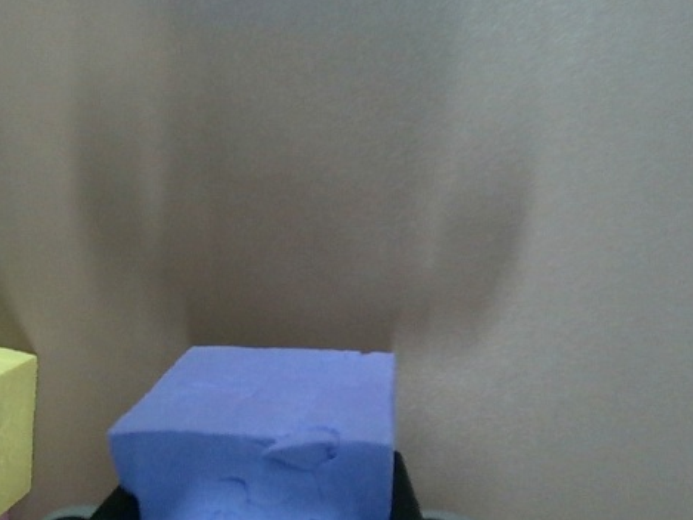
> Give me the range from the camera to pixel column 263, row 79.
approx. 18.1 centimeters
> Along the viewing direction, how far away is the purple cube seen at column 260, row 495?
approx. 11.5 centimeters
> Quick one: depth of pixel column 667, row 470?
approx. 18.7 centimeters
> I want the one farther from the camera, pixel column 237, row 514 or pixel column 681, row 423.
pixel column 681, row 423
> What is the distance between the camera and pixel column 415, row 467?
approx. 19.6 centimeters
